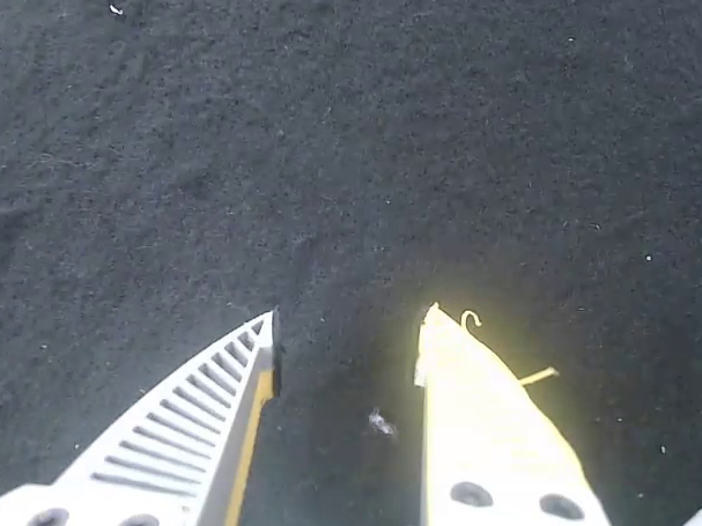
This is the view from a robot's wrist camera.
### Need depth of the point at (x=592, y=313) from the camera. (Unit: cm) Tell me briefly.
Around 17.4 centimetres.

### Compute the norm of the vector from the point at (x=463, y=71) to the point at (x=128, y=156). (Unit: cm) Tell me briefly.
They're about 13.2 centimetres apart.

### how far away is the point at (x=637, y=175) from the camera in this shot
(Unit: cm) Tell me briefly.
Estimated at 19.4 centimetres.

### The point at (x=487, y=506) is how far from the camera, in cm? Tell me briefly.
About 7.7 centimetres.

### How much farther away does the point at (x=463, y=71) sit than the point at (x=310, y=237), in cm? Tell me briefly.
I'd say 2.9 centimetres.

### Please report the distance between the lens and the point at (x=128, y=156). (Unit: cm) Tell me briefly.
Depth: 18.8 centimetres.

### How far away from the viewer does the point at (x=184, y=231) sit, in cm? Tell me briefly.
That's 17.8 centimetres.

